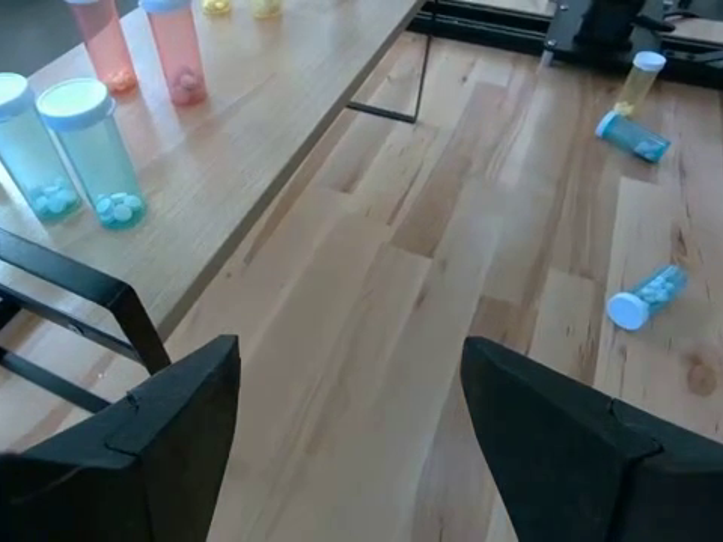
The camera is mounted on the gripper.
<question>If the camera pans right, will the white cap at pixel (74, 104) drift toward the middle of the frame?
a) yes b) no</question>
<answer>b</answer>
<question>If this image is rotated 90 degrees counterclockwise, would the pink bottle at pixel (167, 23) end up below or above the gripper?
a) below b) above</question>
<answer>a</answer>
